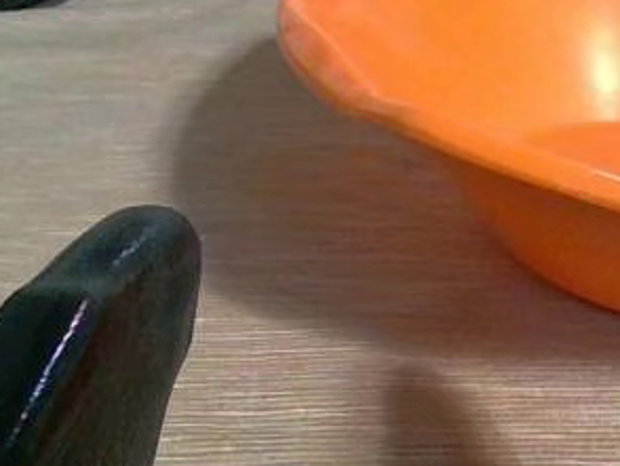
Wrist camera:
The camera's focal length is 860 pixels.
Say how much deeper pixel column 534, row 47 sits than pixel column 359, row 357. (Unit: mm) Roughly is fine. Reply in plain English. The additional distance from the camera to pixel column 534, row 47, beyond pixel column 359, row 357, is 80 mm.
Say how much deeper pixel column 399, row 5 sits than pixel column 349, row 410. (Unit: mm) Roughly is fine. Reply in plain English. The additional distance from the camera to pixel column 399, row 5, beyond pixel column 349, row 410, is 67 mm.
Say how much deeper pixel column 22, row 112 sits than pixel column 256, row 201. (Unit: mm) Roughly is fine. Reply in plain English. The additional distance from the camera to pixel column 22, row 112, beyond pixel column 256, row 201, is 47 mm.
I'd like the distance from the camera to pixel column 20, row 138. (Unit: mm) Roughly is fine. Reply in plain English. In camera coordinates, pixel column 20, row 138 has a depth of 252 mm.
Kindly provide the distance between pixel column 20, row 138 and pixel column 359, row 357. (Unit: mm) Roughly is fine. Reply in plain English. Straight-line distance, pixel column 20, row 138 to pixel column 359, row 357: 135 mm.
